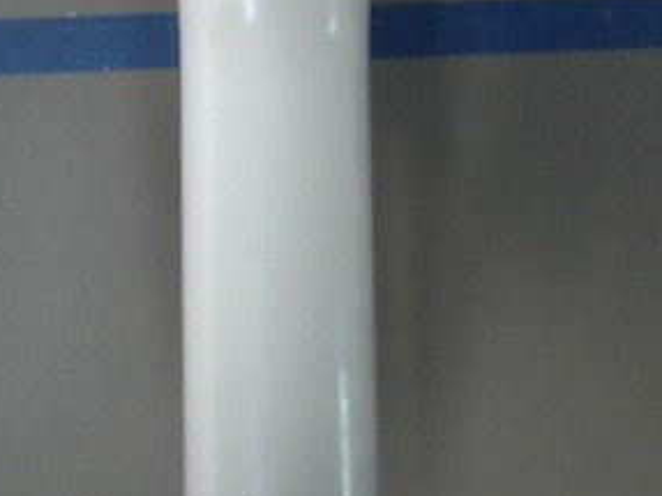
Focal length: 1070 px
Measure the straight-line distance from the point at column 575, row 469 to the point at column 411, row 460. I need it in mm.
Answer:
35 millimeters
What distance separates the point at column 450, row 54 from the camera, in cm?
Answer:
19.6 centimeters
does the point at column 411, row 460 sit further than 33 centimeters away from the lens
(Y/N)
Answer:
N
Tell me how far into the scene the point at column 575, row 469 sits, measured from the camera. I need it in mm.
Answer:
231 millimeters
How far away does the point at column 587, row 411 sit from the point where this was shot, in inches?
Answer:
8.9 inches
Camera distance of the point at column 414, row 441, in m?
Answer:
0.222 meters
